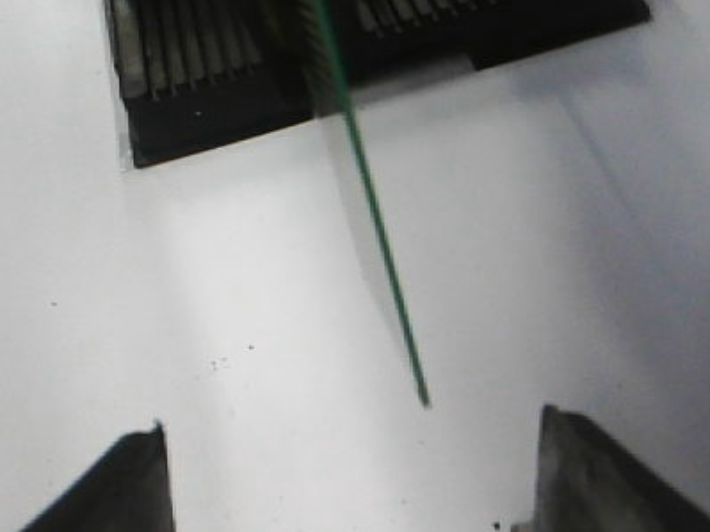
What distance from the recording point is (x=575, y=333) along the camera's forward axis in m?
0.355

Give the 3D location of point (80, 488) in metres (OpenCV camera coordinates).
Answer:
(-0.030, 0.024, 0.096)

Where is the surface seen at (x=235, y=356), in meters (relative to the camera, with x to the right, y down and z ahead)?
(-0.050, 0.038, 0.368)

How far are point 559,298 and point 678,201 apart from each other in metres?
0.071

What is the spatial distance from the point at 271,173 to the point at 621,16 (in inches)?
7.59

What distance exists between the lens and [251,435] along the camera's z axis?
0.348 meters

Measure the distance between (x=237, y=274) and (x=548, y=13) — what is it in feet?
0.650

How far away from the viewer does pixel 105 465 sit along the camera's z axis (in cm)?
10.1

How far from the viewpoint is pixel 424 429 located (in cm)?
34.0

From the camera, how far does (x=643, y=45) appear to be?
0.433m

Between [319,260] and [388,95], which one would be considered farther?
[388,95]

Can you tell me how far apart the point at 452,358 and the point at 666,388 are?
0.081 metres

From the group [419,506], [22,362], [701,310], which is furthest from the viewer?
[22,362]

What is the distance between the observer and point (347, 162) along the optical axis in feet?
1.362

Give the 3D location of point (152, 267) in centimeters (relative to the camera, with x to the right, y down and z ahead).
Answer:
(-9.2, 0.1, 39.8)

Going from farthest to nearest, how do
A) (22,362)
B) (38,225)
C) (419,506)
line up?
(38,225), (22,362), (419,506)

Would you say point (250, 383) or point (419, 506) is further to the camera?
point (250, 383)

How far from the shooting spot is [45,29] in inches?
19.57

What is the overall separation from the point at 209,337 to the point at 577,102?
20.5 cm

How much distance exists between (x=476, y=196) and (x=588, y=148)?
57 mm

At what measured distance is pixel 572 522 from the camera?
101 millimetres

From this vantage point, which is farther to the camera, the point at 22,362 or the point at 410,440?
the point at 22,362

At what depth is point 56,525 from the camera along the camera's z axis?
0.088 m
